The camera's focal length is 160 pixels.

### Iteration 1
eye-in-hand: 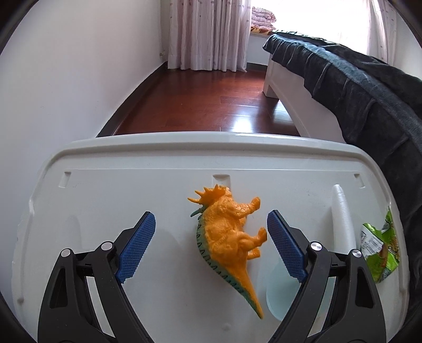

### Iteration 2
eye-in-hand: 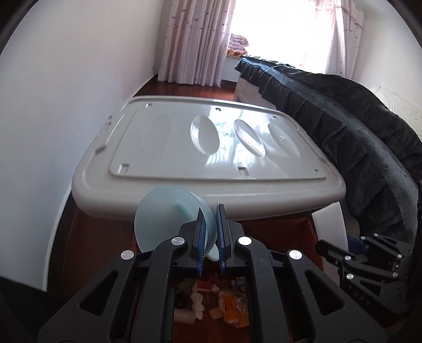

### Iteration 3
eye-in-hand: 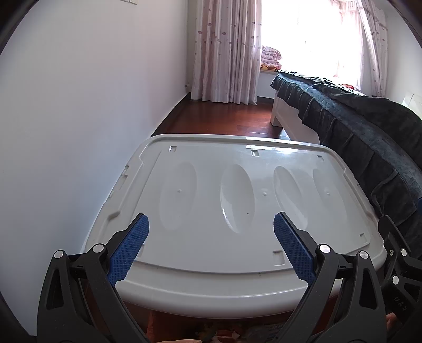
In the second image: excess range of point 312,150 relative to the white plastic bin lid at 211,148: 3.8 inches
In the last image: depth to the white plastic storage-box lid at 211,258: 8.7 inches
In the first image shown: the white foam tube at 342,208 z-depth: 4.7 inches
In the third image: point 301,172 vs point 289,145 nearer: point 301,172
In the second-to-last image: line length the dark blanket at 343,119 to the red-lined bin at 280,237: 16.7 inches
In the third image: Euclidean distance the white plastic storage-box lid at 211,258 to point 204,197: 5.0 inches
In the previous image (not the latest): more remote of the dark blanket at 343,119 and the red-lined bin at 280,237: the dark blanket
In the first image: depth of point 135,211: 5.9 inches
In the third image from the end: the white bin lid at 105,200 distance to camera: 6.0 inches
